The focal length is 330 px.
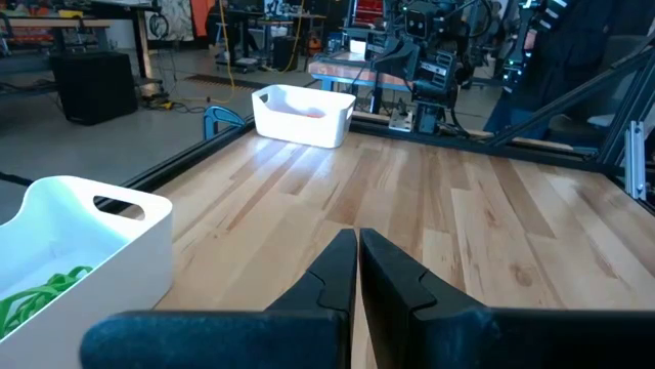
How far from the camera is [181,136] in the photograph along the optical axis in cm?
300.0

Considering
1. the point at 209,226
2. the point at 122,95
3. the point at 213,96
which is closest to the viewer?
the point at 209,226

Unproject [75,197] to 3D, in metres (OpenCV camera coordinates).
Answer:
(-0.237, 0.009, 0.305)

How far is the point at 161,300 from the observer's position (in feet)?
0.963

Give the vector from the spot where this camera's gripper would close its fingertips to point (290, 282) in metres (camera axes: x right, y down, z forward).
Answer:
(-0.049, 0.074, 0.216)

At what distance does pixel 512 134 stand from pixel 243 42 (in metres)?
5.481

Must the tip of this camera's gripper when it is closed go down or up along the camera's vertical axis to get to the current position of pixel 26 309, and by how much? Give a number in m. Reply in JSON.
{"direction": "down", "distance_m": 0.076}

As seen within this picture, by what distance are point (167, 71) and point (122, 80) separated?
165.1 centimetres

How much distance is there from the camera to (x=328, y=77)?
1761 millimetres

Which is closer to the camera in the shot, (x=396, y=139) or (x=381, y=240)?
(x=381, y=240)

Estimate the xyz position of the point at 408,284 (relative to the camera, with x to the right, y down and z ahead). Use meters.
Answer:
(0.016, 0.020, 0.068)

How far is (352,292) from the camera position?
6.6cm

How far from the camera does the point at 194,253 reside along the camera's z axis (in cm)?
34.9

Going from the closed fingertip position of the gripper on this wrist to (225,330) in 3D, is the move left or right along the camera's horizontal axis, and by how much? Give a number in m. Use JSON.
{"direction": "left", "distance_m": 0.021}

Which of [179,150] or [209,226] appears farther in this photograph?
[179,150]

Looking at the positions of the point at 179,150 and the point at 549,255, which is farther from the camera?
the point at 179,150

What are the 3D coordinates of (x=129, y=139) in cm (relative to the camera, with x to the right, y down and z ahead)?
(-172.4, -40.8, 283.3)

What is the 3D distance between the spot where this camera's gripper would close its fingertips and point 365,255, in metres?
0.021

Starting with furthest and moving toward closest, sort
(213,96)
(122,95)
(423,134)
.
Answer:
(213,96)
(122,95)
(423,134)

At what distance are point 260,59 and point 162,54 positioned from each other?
4.988ft

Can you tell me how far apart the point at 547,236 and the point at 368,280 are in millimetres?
452

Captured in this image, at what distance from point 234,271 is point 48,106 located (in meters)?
4.254

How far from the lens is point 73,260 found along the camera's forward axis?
31.7cm

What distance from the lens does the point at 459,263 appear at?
0.374 meters

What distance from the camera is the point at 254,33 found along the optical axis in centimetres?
546.5

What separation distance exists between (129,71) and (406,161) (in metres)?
3.641

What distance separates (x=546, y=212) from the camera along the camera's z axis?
0.499 metres
